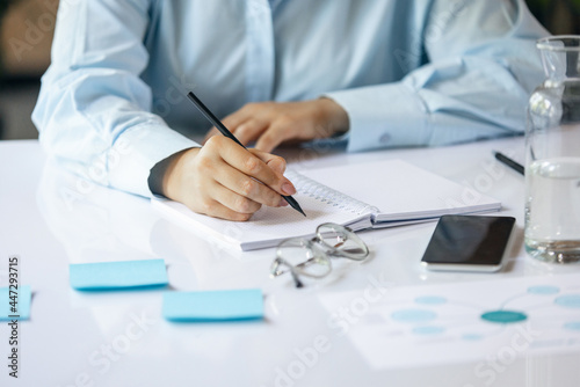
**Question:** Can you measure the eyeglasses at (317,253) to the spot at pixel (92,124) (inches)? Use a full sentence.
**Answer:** The actual distance between the eyeglasses at (317,253) and the spot at pixel (92,124) is close to 15.4 inches.

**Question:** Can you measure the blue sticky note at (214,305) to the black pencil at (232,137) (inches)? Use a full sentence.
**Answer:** The actual distance between the blue sticky note at (214,305) and the black pencil at (232,137) is close to 9.0 inches.

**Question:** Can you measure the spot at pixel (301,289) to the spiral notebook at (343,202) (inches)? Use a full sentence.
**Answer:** The actual distance between the spot at pixel (301,289) and the spiral notebook at (343,202) is close to 6.2 inches.

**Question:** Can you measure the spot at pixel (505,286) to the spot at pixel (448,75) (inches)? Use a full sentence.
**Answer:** The actual distance between the spot at pixel (505,286) and the spot at pixel (448,75) is close to 21.1 inches.

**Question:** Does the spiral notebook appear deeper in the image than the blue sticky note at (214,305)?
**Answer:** yes

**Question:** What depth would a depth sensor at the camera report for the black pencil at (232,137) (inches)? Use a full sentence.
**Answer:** The black pencil at (232,137) has a depth from the camera of 42.4 inches.

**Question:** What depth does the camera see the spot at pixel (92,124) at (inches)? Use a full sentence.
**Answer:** The spot at pixel (92,124) lies at roughly 49.0 inches from the camera.

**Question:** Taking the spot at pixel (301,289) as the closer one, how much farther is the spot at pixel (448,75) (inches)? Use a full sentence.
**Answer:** The front-to-back separation from the spot at pixel (301,289) back to the spot at pixel (448,75) is 19.0 inches.

